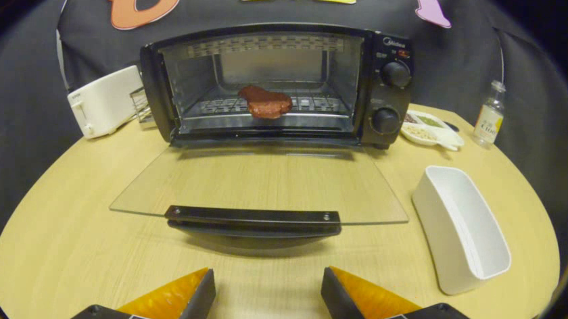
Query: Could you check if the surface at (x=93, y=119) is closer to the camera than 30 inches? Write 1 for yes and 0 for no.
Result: 1
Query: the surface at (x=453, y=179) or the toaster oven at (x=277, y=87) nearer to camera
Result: surface at (x=453, y=179)
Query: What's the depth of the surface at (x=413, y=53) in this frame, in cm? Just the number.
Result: 20.6
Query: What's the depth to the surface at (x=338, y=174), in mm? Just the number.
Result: 271
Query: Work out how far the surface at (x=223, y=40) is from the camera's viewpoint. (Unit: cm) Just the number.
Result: 23.1
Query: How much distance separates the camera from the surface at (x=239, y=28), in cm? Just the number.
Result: 20.3
